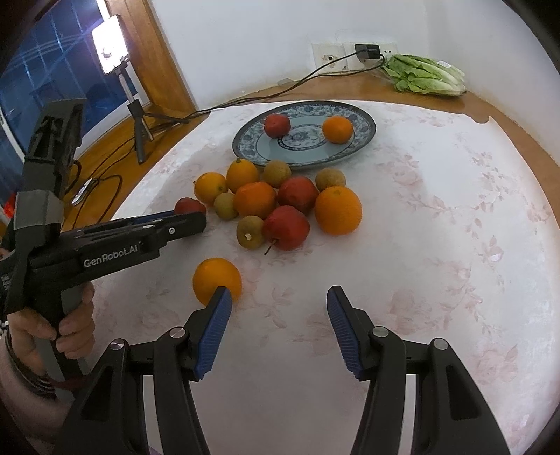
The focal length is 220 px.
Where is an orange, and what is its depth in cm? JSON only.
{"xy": [337, 206], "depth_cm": 14.1}
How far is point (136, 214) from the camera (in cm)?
24.4
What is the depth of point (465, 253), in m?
0.12
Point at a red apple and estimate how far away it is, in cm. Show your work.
Location: (286, 228)
Opposite edges: (269, 215), (304, 241)
Apparent size = sqrt((304 - 269)^2 + (241 - 215)^2) = 44 px
Physical size: about 3.0 cm
Distance = focal length * physical size / apparent size = 220 * 3.0 / 44 = 15.0 cm
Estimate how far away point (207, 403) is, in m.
0.10
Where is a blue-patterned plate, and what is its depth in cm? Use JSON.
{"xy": [304, 147], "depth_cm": 23.0}
